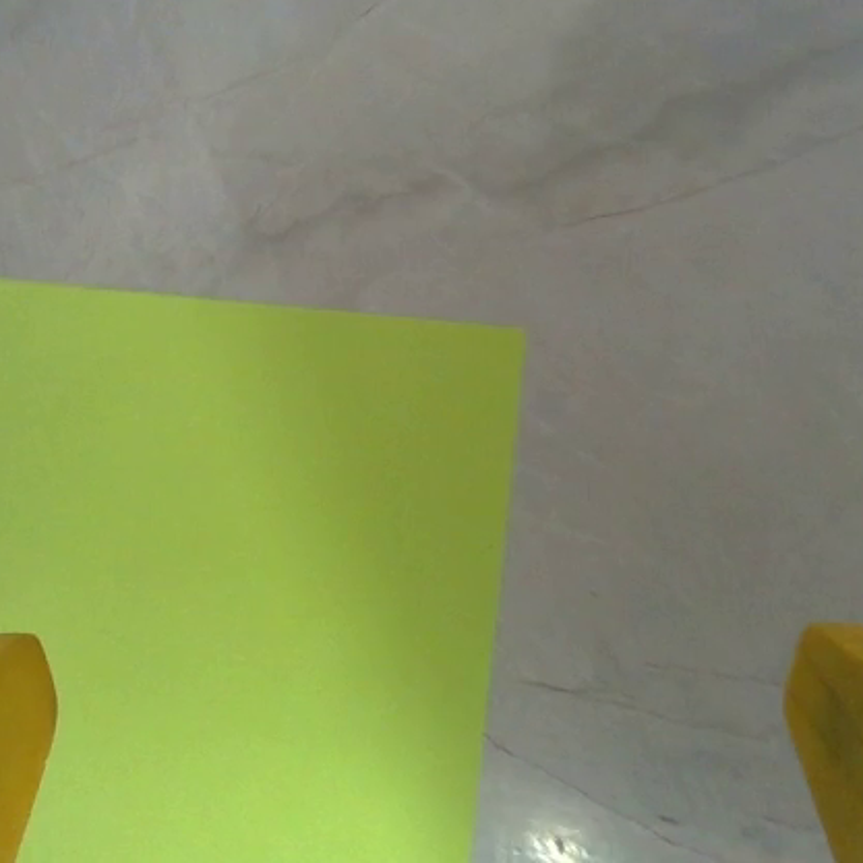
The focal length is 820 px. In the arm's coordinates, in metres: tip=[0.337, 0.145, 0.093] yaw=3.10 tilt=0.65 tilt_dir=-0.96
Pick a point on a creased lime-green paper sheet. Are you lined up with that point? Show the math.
Creased lime-green paper sheet: pixel (236, 506)
Going straight down, the gripper lands at: (583, 555)
Error right in the image: about -0.089 m
Error up in the image: about 0.006 m
Image right, in the arm's axes = (cos(yaw), sin(yaw)) = (cos(3.10), sin(3.10)) = (-0.999, 0.042)
Image up, in the arm's axes = (-sin(yaw), cos(yaw)) = (-0.042, -0.999)
Move = error right * image right + error up * image up = -0.089 * (-0.999, 0.042) + 0.006 * (-0.042, -0.999) = (0.089, -0.010) m
Goal = tip + move = (0.337, 0.145) + (0.089, -0.010) = (0.426, 0.135) m
Distance to move = sqrt(0.089^2 + (-0.010)^2) = 0.090 m
Lined up (within 0.02 m)? 0.090 >= 0.02, so no
